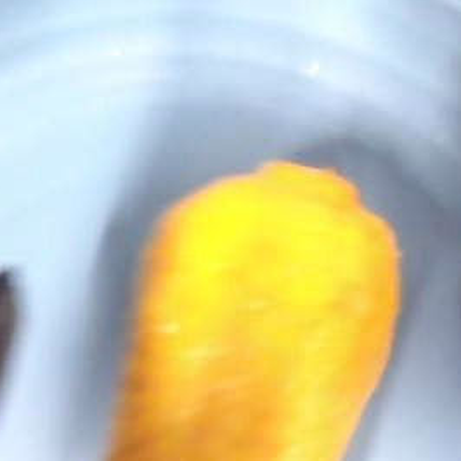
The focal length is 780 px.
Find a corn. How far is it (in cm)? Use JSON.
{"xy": [262, 363], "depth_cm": 11.0}
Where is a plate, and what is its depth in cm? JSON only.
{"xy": [115, 68], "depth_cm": 15.0}
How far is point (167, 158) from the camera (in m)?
0.150
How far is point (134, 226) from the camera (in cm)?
14.9
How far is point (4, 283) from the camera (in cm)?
12.0
